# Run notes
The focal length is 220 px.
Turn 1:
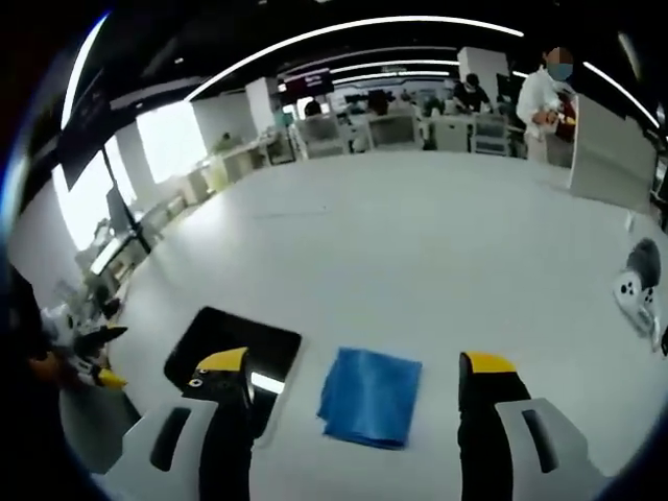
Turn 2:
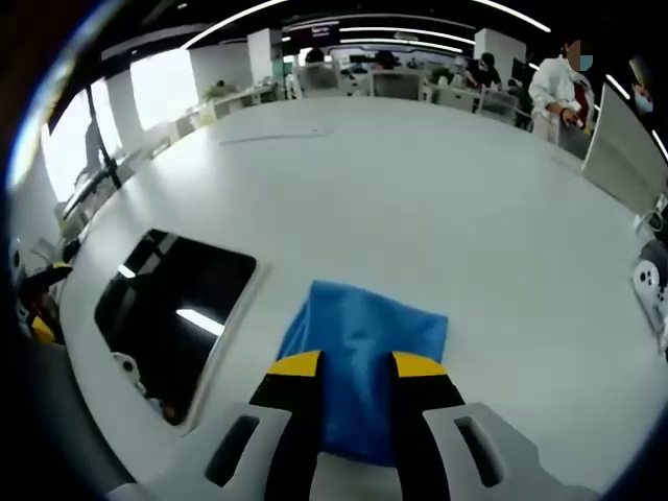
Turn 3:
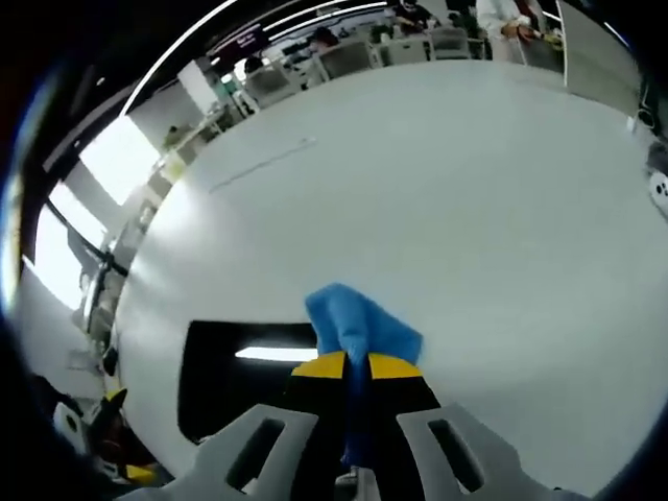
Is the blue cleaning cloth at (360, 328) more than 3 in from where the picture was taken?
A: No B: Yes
B: Yes

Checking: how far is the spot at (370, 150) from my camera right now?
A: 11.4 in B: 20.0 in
A: 11.4 in

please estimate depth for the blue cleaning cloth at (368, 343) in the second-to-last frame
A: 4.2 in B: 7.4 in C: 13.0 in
A: 4.2 in

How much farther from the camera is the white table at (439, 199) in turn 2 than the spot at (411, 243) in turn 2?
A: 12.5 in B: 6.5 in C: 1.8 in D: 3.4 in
C: 1.8 in

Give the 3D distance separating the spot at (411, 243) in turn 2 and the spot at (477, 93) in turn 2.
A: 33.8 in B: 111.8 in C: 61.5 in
B: 111.8 in

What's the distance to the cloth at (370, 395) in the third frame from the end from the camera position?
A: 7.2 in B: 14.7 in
A: 7.2 in

